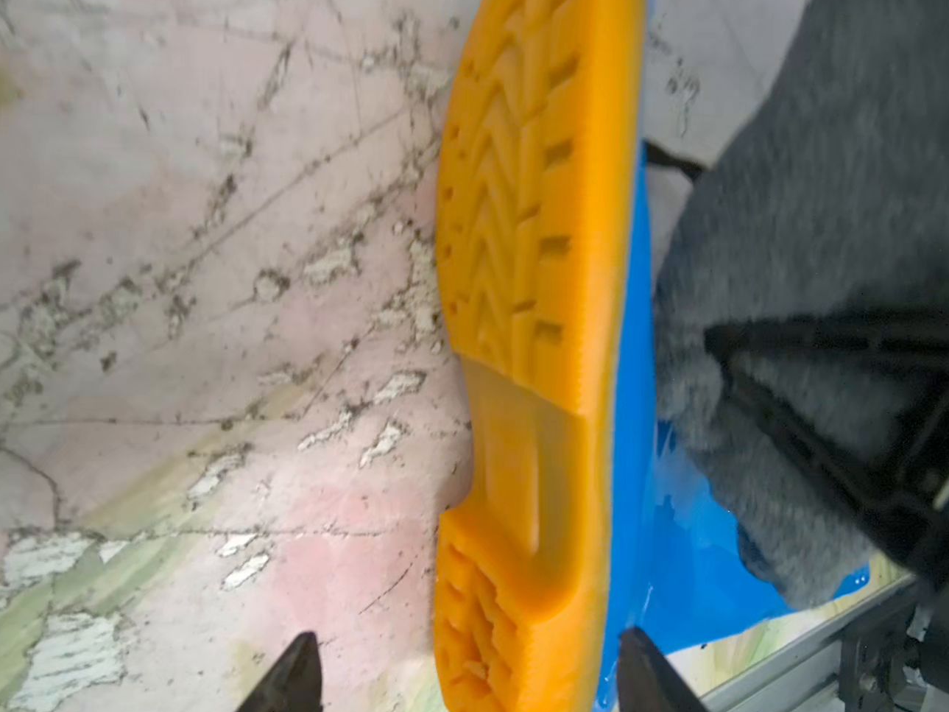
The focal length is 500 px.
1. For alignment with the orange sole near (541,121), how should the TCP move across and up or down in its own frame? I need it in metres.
It's 0.016 metres right and 0.086 metres up.
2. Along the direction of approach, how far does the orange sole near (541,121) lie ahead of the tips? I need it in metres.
0.062 metres or so.
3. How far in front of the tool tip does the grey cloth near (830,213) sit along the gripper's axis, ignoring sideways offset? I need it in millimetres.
64 millimetres forward.
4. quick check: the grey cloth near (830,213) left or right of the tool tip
My answer: right.
